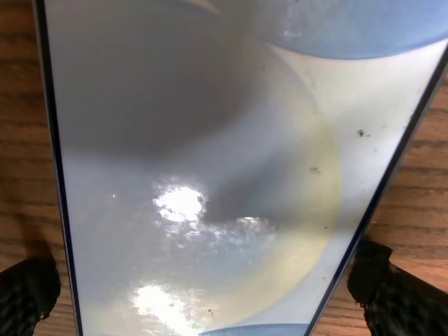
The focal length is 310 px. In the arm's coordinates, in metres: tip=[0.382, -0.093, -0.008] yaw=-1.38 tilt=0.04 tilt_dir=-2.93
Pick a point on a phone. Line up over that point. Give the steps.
Phone: at (238, 103)
Going straight down, the gripper lands at: (190, 275)
Gap right in the picture ≈ 0.010 m
Gap up in the picture ≈ 0.056 m
Picture right, in the arm's axes = (cos(yaw), sin(yaw)) = (cos(-1.38), sin(-1.38)) = (0.190, -0.982)
Picture up, in the arm's axes = (-sin(yaw), cos(yaw)) = (0.982, 0.190)
Move = gap right × picture right + gap up × picture up = 0.010 × (0.190, -0.982) + 0.056 × (0.982, 0.190) = (0.057, 0.001) m
New position = tip + move = (0.382, -0.093) + (0.057, 0.001) = (0.439, -0.092) m
Length of the move = √(0.057² + 0.001²) = 0.057 m
Already lined up (within 0.02 m)? 0.057 ≥ 0.02, so no
